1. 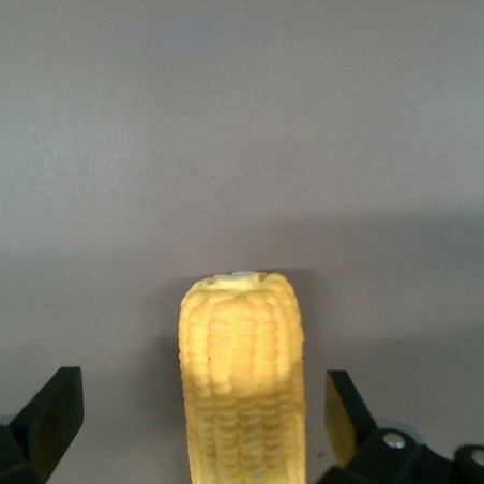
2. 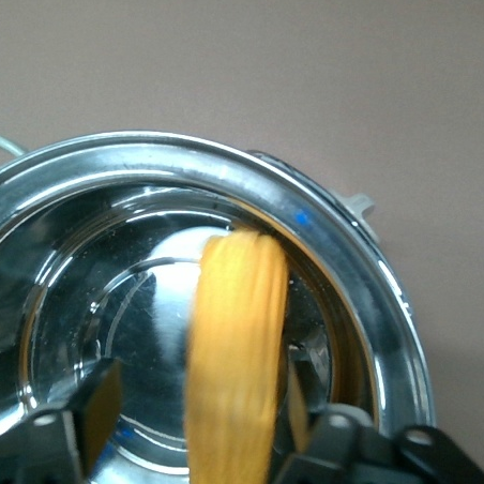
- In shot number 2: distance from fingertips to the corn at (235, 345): 17 millimeters
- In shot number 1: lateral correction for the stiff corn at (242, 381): right
